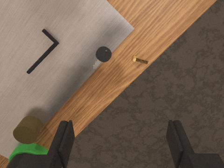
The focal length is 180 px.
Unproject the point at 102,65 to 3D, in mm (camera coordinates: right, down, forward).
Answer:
(-16, -32, 312)

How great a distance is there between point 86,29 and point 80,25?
0.01m

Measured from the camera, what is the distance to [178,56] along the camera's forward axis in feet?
3.75

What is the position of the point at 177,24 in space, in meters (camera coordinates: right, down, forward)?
(0.103, -0.095, 0.276)

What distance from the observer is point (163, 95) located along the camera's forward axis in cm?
127.9

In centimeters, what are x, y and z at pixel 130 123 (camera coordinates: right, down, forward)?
(14.8, 31.9, 140.3)

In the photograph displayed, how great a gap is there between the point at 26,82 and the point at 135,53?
205 mm

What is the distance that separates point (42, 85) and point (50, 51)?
7.1 cm

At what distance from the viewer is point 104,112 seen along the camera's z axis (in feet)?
4.47

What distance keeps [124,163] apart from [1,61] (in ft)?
5.05

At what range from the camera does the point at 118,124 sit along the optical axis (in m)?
1.41

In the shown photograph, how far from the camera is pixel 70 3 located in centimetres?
26.7

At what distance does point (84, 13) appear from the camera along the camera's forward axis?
27.2 cm

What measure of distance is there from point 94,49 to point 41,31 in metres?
0.09

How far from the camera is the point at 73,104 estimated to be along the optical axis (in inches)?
13.82

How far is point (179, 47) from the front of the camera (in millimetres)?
1116

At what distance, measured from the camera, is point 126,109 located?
134.1 centimetres
